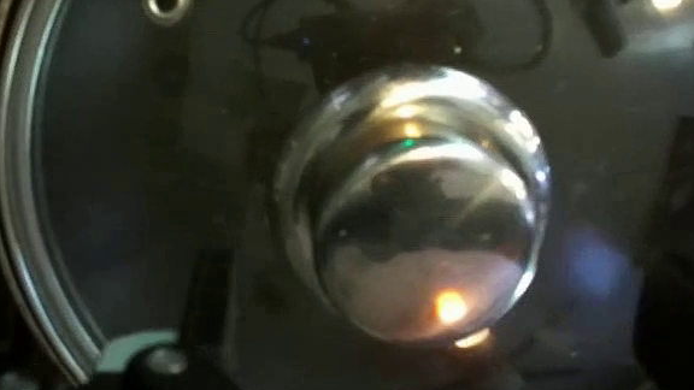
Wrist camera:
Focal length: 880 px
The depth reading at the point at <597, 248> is 23 centimetres.
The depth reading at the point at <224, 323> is 13 centimetres.
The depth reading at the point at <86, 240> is 22 centimetres.
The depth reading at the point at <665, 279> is 16 centimetres.
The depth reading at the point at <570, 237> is 23 centimetres.
